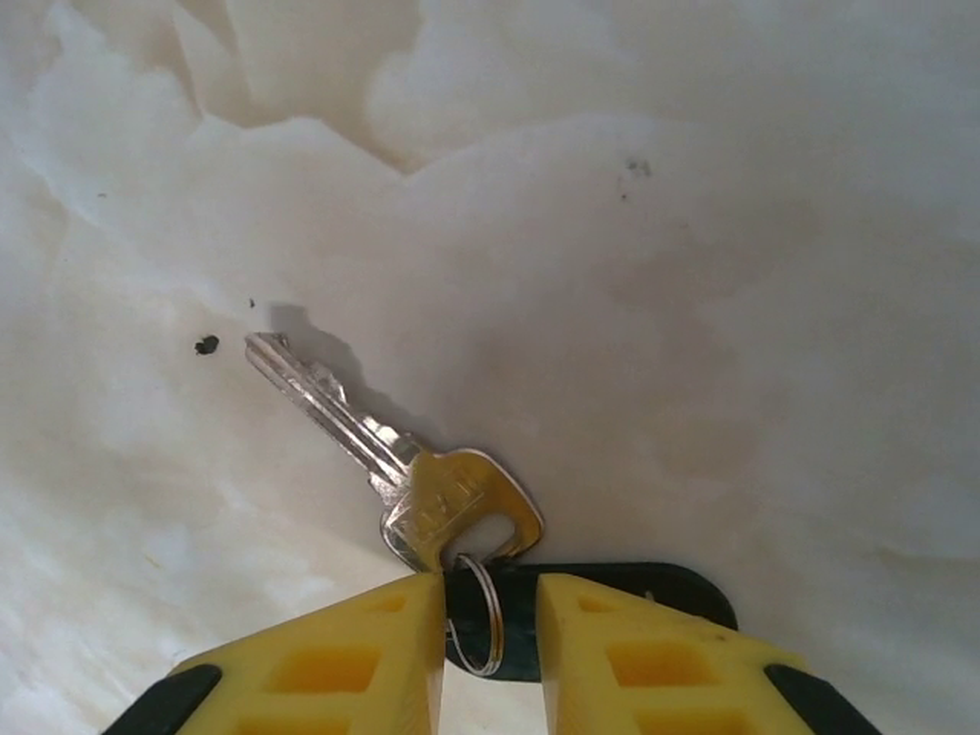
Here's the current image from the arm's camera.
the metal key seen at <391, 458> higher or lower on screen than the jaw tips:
higher
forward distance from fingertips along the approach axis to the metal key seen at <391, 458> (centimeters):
1.2
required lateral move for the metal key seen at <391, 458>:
left
